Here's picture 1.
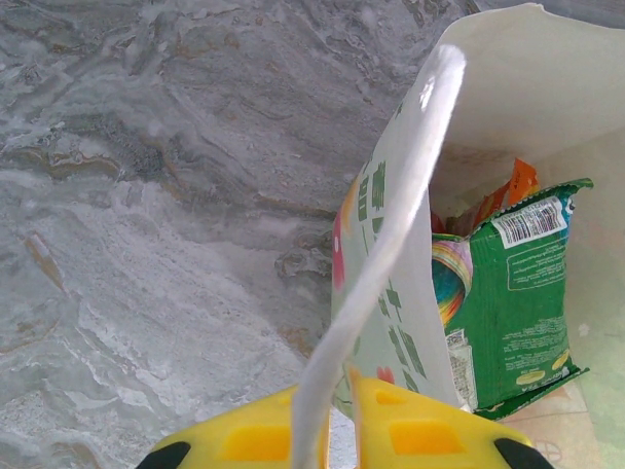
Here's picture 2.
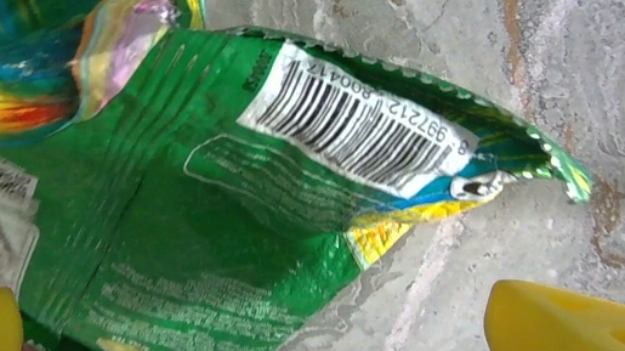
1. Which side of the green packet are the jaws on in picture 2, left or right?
right
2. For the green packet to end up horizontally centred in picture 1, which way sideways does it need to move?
left
